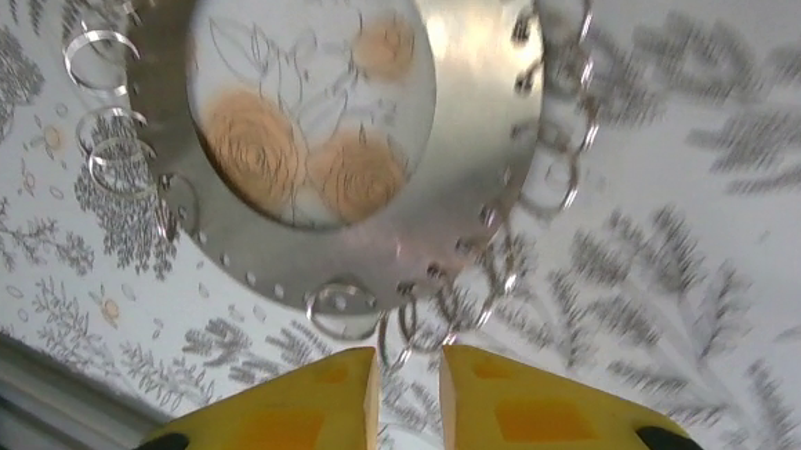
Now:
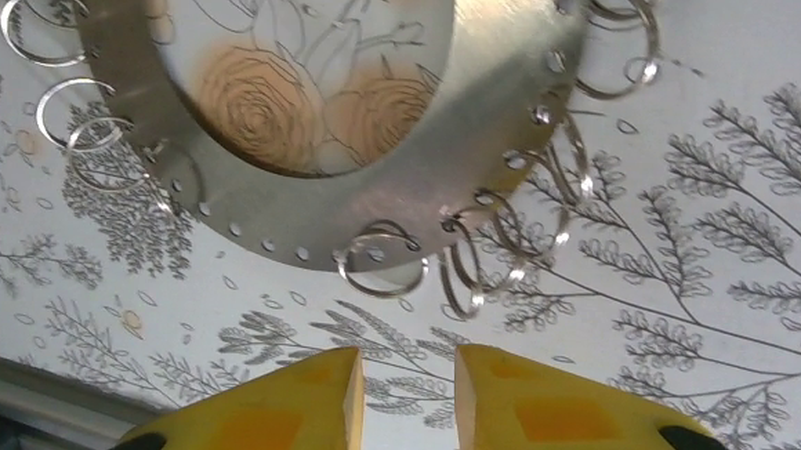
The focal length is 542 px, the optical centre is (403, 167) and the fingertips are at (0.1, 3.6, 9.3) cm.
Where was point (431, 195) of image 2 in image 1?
[393, 261]
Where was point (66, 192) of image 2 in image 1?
[78, 186]
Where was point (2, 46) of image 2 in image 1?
[50, 55]
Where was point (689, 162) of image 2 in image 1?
[589, 255]
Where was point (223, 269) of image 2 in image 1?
[200, 278]
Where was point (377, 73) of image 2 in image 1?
[355, 138]
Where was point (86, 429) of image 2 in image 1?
[46, 403]
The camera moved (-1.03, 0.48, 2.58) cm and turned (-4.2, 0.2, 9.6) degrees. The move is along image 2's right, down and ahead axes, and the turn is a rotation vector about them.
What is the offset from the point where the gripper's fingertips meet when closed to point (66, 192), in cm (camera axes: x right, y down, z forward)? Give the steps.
Same point in image 1: (78, 186)
Lens distortion: small
Corrected for the turn = (78, 186) rotated by (4.2, -0.2, -9.6) degrees = (81, 200)
Shift in x = 81 - 66 = 15 px
Pixels from centre = 81 - 403 = -322 px
Depth = (focal length * move right - pixels from centre * move ahead) / shift = (542 * (-1.03) - (-322) * 2.58) / 15 = (-558.26 - (-830.76)) / 15 = 272.5 / 15 = 18.2 cm
Right of the camera = (x - centre x) * depth / focal length = (66 - 403) * 18.2 / 542 = -11.3 cm
Down from the camera = (y - centre y) * depth / focal length = (192 - 167) * 18.2 / 542 = 0.8 cm
Offset = (right, down, depth) - fingertips = (-11.3, 0.8, 18.2) - (0.1, 3.6, 9.3) = (-11.4, -2.8, 8.9) cm
Between the fingers? no
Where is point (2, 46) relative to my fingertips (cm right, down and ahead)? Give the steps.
Same point in image 1: (50, 55)
Lens distortion: small
Corrected for the turn = (50, 55) rotated by (4.2, -0.2, -9.6) degrees = (25, 75)
Shift in y = 75 - 46 = 29 px
Pixels from centre = 75 - 167 = -92 px
Depth = (focal length * move down - pixels from centre * move ahead) / shift = (542 * 0.48 - (-92) * 2.58) / 29 = (260.16 - (-237.36)) / 29 = 497.52 / 29 = 17.2 cm
Right of the camera: about -13.0 cm
Down from the camera: about -3.9 cm
Offset = (right, down, depth) - fingertips = (-13.0, -3.9, 17.2) - (0.1, 3.6, 9.3) = (-13.1, -7.5, 7.9) cm
Between the fingers? no
